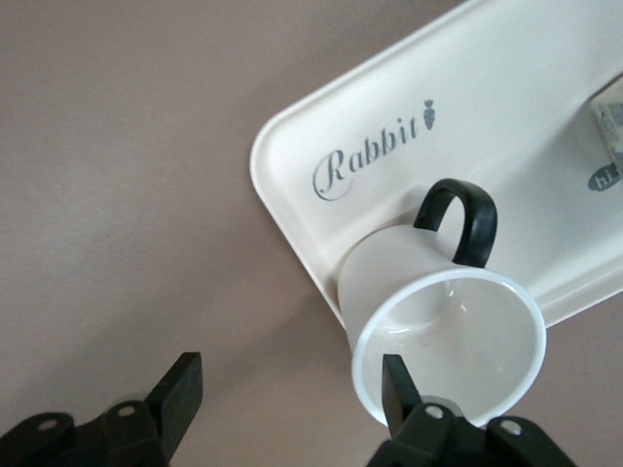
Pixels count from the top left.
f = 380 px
1. Should a person facing the camera turn right to look at the cup?
no
2. In a NumPy image array indexed as img[row, col] with row 0 at the top, is the row index of the black handle smaller than that of the cup?
yes
3. Suppose you stand behind the camera facing the same way. Which shoulder, right or left, is the tray at <477, 99> closer to?
right
4. In a Cartesian frame with y pointing up over the image, would subtracting the y of the cup from the y of the black handle give a positive or negative number?
positive
5. Looking at a transparency of this image from its reverse side, is the black handle to the right or left?
left
